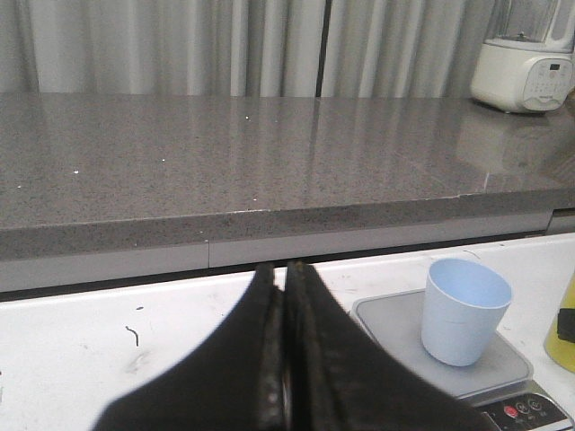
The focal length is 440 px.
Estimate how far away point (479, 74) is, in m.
1.242
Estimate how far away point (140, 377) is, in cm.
43.5
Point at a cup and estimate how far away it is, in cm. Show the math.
Pixel: (460, 289)
Opposite edges: (434, 356), (480, 264)
Size in the image = √((480 − 434)² + (356 − 264)²) = 103 px
Real size ≈ 10.2 cm
Distance from the camera = focal length × real size / size in the image = 440 × 10.2 / 103 = 43.6 cm
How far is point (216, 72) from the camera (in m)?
1.140
